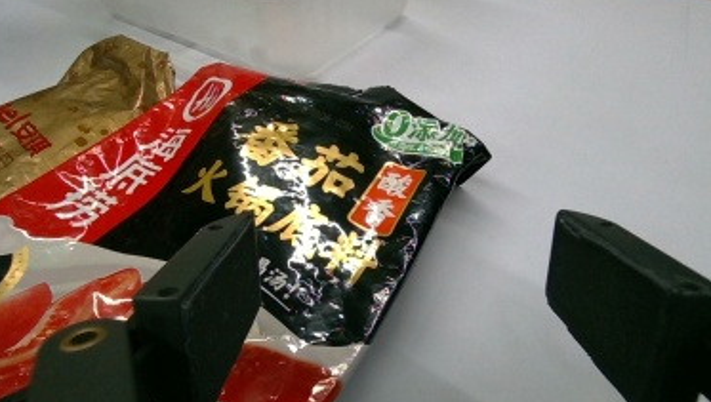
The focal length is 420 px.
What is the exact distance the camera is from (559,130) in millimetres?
212

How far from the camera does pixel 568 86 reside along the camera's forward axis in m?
0.239

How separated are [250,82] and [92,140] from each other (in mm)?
73

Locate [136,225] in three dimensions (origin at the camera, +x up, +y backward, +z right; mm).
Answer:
(-8, -142, -74)

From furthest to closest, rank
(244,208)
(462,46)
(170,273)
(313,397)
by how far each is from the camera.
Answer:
(462,46), (244,208), (313,397), (170,273)

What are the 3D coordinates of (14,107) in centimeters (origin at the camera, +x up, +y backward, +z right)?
(4.2, -19.2, -15.5)

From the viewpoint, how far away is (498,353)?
135mm

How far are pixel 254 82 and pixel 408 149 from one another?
0.077 metres

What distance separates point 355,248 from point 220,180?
0.181ft

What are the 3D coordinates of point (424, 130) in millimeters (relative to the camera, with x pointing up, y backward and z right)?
(28, -163, 27)

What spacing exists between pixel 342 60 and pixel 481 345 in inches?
7.76

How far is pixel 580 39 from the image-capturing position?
10.90 inches

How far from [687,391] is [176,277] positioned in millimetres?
85

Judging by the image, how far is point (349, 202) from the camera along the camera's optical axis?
0.143 metres

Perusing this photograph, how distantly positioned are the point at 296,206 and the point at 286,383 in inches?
2.25

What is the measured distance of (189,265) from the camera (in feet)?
0.240

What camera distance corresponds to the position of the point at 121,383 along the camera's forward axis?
0.171ft

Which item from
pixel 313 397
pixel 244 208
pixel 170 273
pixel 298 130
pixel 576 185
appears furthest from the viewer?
pixel 576 185

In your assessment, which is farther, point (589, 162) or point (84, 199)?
point (589, 162)

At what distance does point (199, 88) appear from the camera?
19.2 centimetres

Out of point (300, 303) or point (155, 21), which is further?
point (155, 21)

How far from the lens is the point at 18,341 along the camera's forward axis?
0.366 ft

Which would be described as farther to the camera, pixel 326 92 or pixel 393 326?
pixel 326 92
